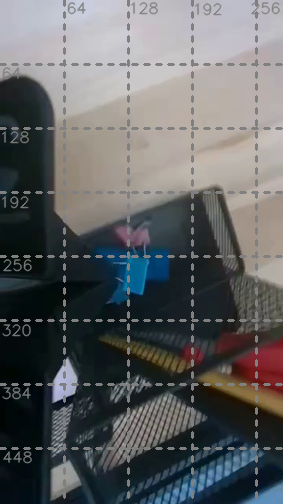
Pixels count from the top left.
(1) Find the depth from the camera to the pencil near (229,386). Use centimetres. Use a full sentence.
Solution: Relative to the camera, the pencil near (229,386) sits at a depth of 10.8 centimetres.
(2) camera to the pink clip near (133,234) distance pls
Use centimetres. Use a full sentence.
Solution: The depth at the pink clip near (133,234) is 16.5 centimetres.
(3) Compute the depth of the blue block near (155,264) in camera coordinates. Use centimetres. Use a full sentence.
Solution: The blue block near (155,264) appears at a camera distance of 16.9 centimetres.
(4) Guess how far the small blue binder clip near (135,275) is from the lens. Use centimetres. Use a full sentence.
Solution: The small blue binder clip near (135,275) sits 16.2 centimetres from the camera.
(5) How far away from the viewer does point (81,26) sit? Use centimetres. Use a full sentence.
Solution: Measured from the camera, point (81,26) is 14.5 centimetres away.
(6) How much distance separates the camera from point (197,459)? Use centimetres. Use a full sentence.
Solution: From where the picture was taken, point (197,459) is about 18.8 centimetres away.
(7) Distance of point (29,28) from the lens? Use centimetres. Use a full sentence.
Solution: Point (29,28) has a depth from the camera of 14.1 centimetres.
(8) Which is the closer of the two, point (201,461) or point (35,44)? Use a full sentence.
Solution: Depth-wise, of point (201,461) and point (35,44), the nearer is point (35,44).
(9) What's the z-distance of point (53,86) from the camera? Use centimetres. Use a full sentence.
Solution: The distance between the camera and point (53,86) comes out to 14.8 centimetres.
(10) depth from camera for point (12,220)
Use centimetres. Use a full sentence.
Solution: The depth of point (12,220) is 3.6 centimetres.
